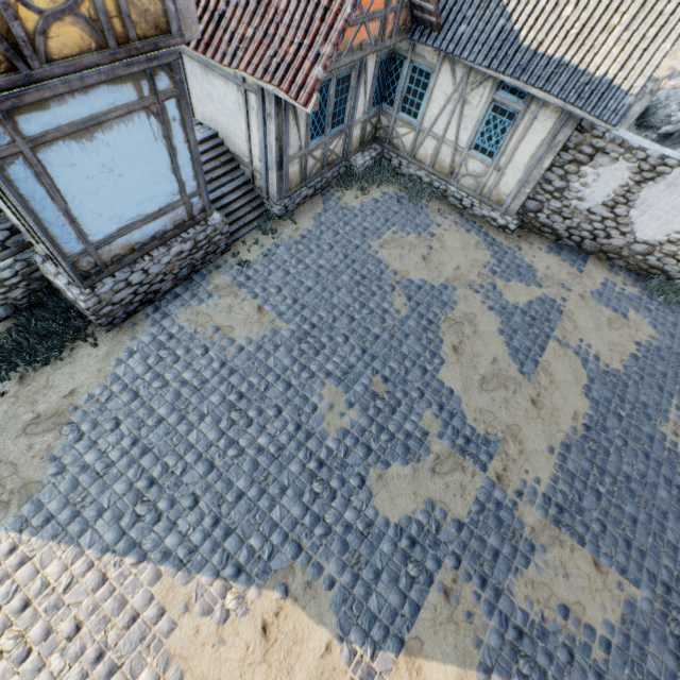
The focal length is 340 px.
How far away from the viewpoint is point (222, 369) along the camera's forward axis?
684 cm

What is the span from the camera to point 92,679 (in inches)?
174

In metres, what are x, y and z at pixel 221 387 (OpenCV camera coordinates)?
(-2.31, 0.92, 6.64)

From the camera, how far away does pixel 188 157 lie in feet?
20.8

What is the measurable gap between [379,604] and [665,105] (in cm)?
2122

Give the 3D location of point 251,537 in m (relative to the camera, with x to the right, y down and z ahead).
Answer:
(-1.42, 3.16, 5.45)

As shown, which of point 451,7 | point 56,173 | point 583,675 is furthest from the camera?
point 451,7

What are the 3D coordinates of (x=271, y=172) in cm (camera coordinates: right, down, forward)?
(-168, -410, 833)

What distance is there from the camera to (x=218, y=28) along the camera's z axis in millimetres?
6449

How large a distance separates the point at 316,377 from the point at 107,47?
5.89m

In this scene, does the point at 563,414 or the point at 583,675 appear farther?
the point at 563,414

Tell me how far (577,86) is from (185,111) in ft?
26.2

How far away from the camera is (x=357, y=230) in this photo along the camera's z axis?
31.1ft

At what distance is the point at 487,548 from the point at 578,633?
5.63ft

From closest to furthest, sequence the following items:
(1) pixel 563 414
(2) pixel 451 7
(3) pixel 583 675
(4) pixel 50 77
(4) pixel 50 77, (3) pixel 583 675, (1) pixel 563 414, (2) pixel 451 7

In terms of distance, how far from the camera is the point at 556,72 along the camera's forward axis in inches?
290

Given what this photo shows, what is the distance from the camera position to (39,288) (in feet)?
22.6

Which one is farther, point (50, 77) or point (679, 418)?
point (679, 418)

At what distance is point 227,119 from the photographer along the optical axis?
800cm

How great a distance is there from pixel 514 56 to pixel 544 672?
1161cm

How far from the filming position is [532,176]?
9133 millimetres

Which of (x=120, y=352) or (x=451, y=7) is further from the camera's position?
(x=451, y=7)

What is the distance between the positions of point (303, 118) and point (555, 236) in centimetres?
802
